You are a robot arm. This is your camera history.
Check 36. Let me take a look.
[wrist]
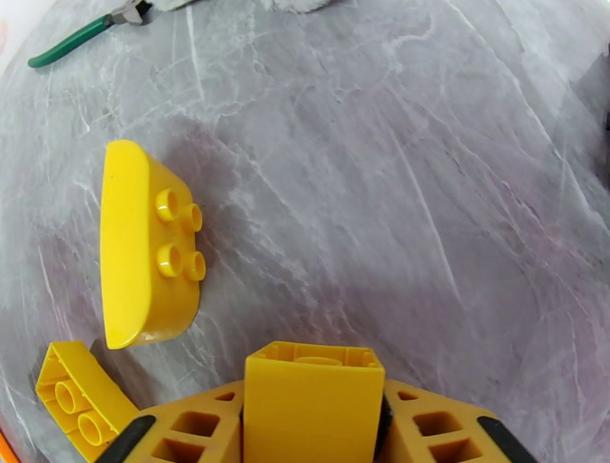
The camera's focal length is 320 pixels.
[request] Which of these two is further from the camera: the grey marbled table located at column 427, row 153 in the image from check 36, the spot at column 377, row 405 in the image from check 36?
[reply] grey marbled table located at column 427, row 153 in the image from check 36
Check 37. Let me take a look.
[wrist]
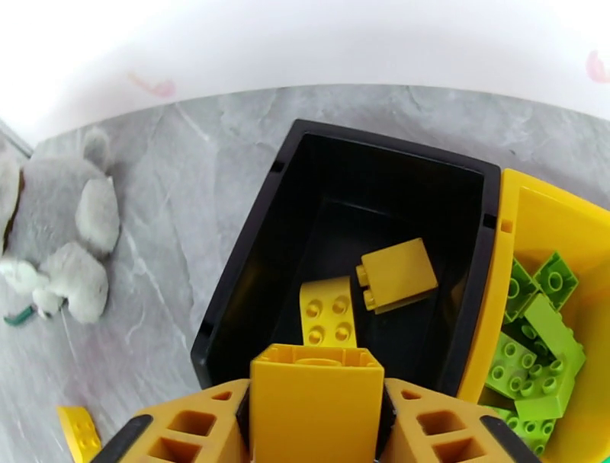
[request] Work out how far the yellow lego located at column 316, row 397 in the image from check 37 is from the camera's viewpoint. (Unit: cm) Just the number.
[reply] 6.3
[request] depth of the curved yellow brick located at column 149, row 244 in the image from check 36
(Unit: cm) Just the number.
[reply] 7.7
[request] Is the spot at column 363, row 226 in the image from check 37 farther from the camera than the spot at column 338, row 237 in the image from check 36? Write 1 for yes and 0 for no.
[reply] 1
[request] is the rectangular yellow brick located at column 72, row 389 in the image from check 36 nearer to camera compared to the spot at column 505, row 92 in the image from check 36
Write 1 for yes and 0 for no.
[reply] 1
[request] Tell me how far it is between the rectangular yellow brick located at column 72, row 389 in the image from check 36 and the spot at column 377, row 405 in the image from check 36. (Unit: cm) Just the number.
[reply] 10.7
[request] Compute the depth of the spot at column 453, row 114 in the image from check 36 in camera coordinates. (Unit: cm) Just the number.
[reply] 10.9
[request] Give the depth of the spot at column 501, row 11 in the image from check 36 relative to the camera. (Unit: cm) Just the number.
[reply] 12.0
